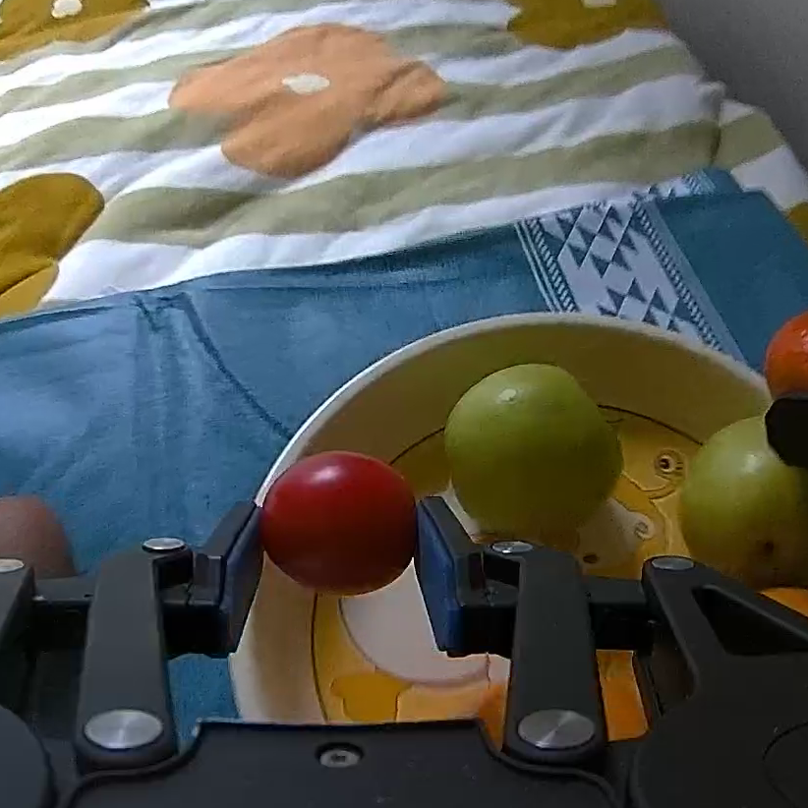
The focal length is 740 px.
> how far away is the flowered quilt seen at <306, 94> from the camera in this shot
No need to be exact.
73 centimeters
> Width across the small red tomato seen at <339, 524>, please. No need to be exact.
3 centimeters
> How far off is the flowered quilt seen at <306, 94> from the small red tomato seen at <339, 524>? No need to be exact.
67 centimeters
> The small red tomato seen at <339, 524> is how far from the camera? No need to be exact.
13 centimeters
